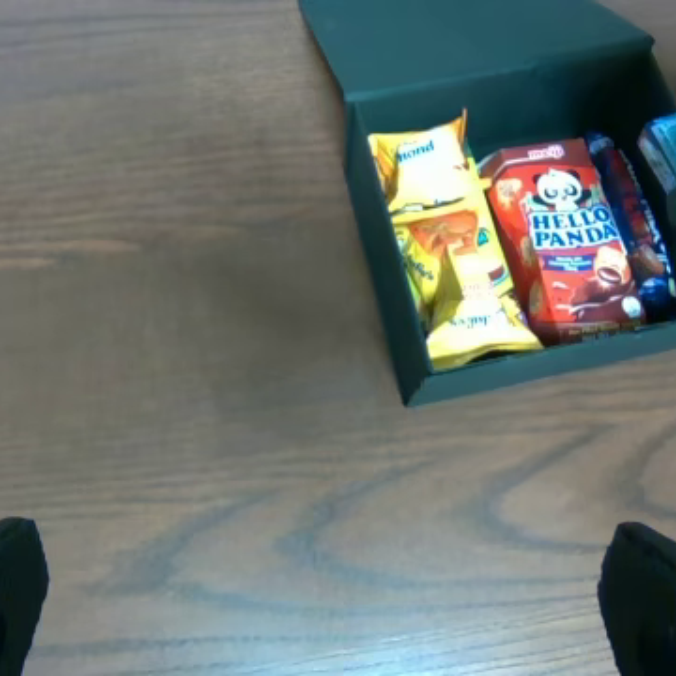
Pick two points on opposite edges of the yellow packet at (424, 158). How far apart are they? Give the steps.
Actual span ~ 4.7 cm
Edges: (418, 132), (436, 205)
Apparent span = sqrt((436 - 418)**2 + (205 - 132)**2) = 75 px
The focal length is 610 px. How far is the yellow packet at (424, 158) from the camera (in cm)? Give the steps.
Depth = focal length * actual span / apparent span = 610 * 4.7 / 75 = 38.2 cm
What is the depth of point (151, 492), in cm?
38.1
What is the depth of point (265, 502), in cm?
37.9
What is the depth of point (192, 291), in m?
0.421
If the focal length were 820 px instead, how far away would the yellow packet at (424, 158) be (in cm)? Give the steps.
Depth = focal length * actual span / apparent span = 820 * 4.7 / 75 = 51.4 cm
